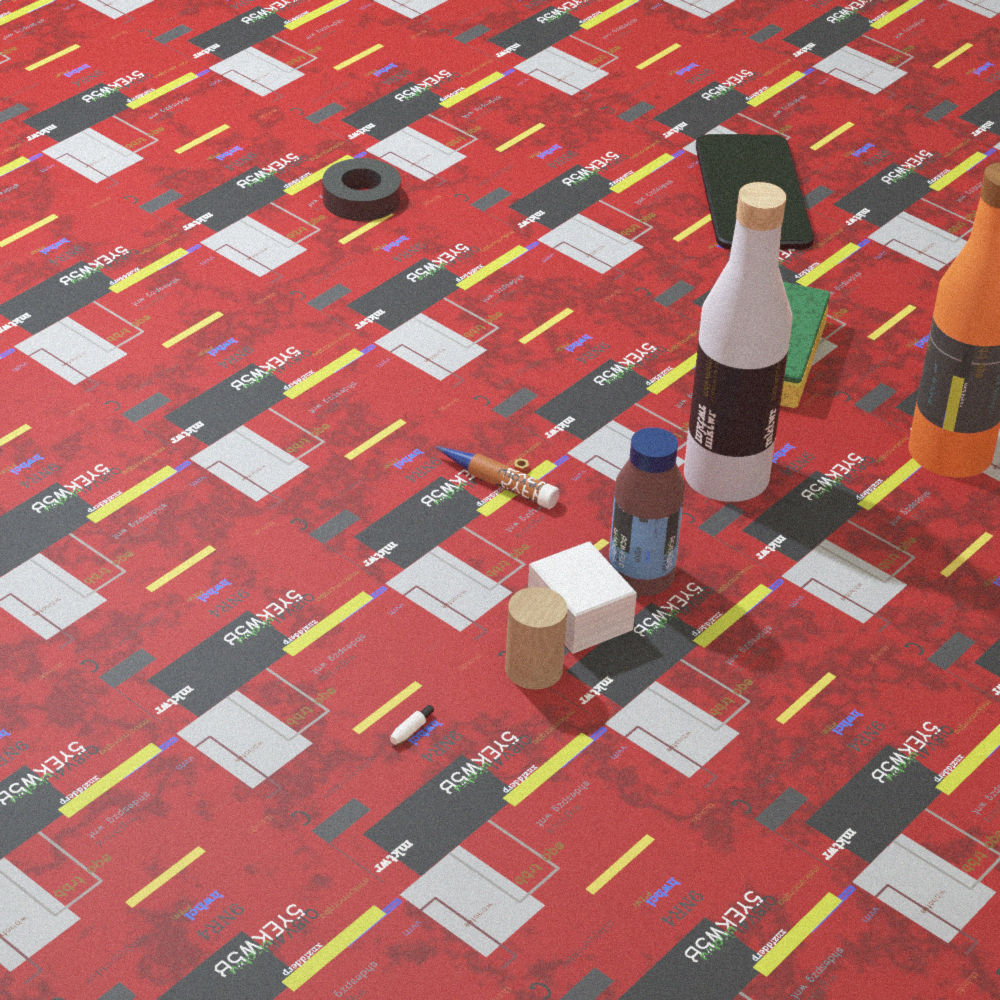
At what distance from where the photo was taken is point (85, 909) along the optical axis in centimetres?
135.4

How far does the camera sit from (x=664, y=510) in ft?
4.998

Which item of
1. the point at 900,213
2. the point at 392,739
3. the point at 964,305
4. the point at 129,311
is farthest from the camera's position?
the point at 900,213

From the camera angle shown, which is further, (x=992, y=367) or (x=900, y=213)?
(x=900, y=213)

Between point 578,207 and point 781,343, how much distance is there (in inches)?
15.34

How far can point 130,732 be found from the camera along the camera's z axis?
1.460m

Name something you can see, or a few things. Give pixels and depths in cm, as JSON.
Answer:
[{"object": "phone", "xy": [745, 166], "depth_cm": 195.5}, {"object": "cylinder", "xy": [535, 637], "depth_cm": 147.1}]

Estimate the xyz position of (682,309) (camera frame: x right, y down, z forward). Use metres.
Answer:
(0.139, -0.145, 1.815)

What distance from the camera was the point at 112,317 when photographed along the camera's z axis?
1.780 meters

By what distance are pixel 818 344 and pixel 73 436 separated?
552 mm

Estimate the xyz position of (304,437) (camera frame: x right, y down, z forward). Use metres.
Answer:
(-0.138, -0.044, 1.682)

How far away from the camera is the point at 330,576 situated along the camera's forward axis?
157.3 cm

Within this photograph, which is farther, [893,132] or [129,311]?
[893,132]

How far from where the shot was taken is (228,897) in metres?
1.365

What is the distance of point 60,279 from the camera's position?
1814mm

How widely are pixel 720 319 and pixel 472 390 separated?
0.239 metres

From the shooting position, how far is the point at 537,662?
4.873 ft

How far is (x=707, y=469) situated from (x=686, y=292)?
0.791 ft
